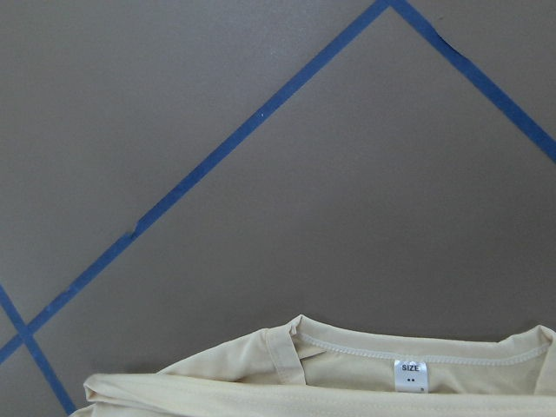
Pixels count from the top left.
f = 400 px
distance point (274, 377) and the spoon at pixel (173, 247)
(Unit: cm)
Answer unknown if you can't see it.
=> unknown
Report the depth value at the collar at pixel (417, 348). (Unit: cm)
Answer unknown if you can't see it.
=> Estimated at 26.1 cm.
